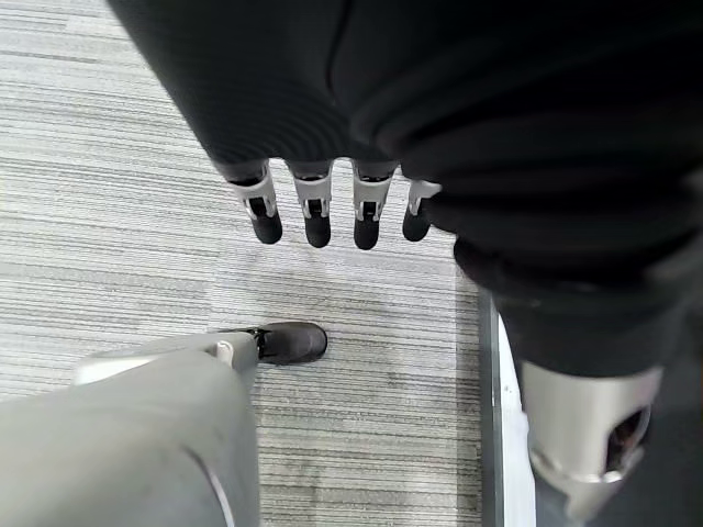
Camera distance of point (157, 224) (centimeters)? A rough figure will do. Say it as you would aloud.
fifty-four centimetres
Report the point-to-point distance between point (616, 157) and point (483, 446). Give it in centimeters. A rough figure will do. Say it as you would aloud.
fifty-eight centimetres
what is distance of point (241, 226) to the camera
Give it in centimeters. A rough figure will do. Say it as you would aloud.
fifty-six centimetres
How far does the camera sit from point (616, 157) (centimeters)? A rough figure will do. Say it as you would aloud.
four centimetres
